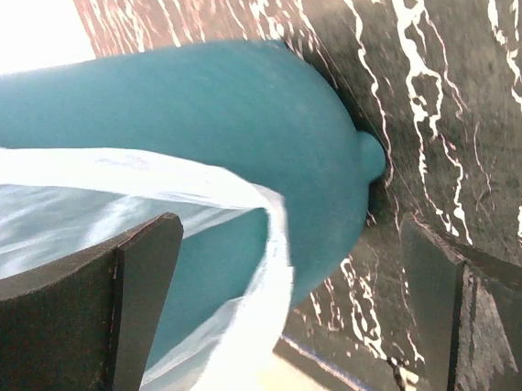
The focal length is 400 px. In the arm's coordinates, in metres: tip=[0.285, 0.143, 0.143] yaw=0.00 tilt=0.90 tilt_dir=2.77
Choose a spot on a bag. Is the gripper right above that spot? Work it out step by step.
Bag: pixel (26, 205)
Spot straight below the gripper: (472, 121)
Offset right in the picture ~ -0.056 m
Offset up in the picture ~ 0.013 m (as if seen from straight overhead; perspective puts the point's pixel below the landing spot)
Picture right, in the arm's axes = (cos(yaw), sin(yaw)) = (cos(0.00), sin(0.00)) = (1.000, 0.000)
Picture up, in the arm's axes = (-sin(yaw), cos(yaw)) = (0.000, 1.000)
Move = offset right * picture right + offset up * picture up = -0.056 * (1.000, 0.000) + 0.013 * (0.000, 1.000) = (-0.056, 0.013) m
New position = tip + move = (0.285, 0.143) + (-0.056, 0.013) = (0.229, 0.156) m
Distance to move = sqrt((-0.056)**2 + 0.013**2) = 0.057 m
Lined up (within 0.02 m)? 0.057 >= 0.02, so no
